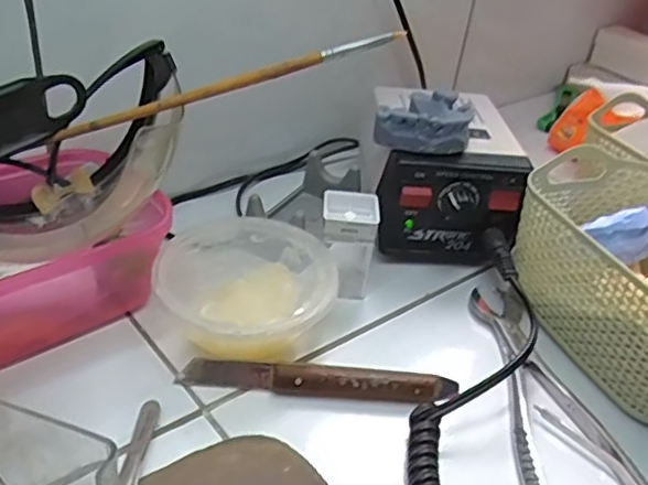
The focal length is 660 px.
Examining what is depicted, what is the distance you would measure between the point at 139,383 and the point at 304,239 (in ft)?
0.420

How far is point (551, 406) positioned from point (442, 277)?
4.61 inches

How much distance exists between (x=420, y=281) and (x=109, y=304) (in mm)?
202

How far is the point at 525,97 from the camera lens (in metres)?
0.819

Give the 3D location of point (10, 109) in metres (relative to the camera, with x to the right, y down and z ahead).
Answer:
(-0.163, -0.069, 0.342)

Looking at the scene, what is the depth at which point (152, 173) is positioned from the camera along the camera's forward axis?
1.209 ft

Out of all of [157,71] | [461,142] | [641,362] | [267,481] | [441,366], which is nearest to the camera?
[267,481]

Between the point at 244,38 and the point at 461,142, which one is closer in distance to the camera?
the point at 461,142

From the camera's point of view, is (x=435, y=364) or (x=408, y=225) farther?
(x=435, y=364)

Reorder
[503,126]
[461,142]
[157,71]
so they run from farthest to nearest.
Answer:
[503,126] → [461,142] → [157,71]

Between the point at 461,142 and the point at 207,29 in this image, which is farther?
the point at 207,29

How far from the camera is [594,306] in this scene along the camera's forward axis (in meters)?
0.370

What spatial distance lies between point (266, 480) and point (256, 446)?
0.020 m

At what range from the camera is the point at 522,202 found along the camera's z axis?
1.402 feet

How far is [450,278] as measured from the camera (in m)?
0.458

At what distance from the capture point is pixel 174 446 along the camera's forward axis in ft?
1.055

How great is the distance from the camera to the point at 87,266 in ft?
1.194

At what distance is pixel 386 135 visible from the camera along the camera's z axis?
1.403 feet

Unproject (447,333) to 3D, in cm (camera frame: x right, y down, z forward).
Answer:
(10.0, 7.3, 53.0)

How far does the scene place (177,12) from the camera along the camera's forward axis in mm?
577

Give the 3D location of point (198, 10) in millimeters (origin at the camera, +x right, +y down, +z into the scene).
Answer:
(-109, -201, 573)

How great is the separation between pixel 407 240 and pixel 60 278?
0.226 meters

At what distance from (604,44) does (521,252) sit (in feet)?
1.582
